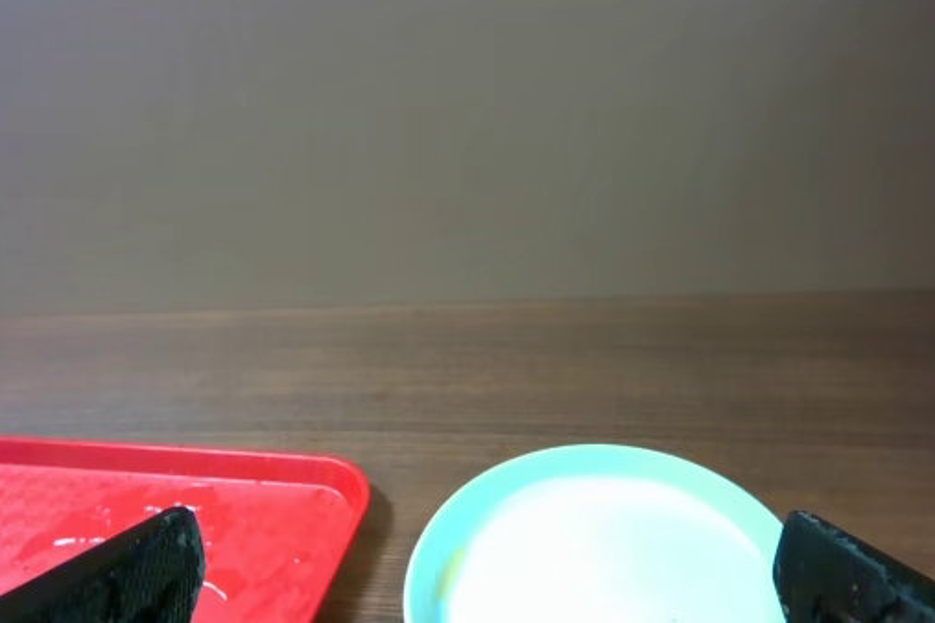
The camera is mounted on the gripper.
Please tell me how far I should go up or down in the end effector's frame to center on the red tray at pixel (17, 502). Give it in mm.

202 mm down

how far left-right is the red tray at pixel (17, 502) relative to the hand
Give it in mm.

314 mm to the left

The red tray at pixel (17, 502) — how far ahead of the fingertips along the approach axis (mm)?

232 mm

